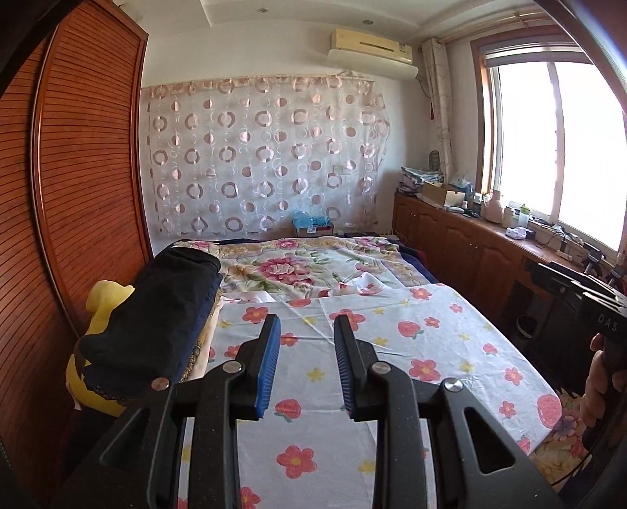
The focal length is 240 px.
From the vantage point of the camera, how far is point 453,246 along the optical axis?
58.60 inches

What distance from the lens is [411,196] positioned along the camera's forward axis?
1.960m

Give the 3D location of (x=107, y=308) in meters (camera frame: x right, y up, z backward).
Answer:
(-0.460, -0.105, -0.407)

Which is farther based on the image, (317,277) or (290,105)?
(290,105)

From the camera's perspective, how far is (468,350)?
0.350 m

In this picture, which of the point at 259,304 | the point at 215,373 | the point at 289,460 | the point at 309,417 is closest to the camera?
the point at 215,373

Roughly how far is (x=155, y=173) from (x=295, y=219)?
130.5 centimetres

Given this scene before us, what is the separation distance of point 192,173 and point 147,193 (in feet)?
1.486

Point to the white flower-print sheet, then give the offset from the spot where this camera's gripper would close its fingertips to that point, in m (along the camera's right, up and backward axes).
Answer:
(392, 333), offset (0.155, -0.094, -0.281)

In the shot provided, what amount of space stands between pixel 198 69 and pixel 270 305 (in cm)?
209.5

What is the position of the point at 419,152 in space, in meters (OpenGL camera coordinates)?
(1.103, 1.088, -2.036)

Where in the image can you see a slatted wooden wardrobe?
(78, 195)

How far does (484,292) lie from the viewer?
121.2 centimetres

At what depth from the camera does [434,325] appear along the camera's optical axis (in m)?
0.423

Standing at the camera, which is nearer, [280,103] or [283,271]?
[283,271]

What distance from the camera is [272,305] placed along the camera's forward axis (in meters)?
0.493

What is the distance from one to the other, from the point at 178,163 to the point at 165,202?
355mm

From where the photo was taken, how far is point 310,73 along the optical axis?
1584 millimetres

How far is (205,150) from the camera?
169.8cm
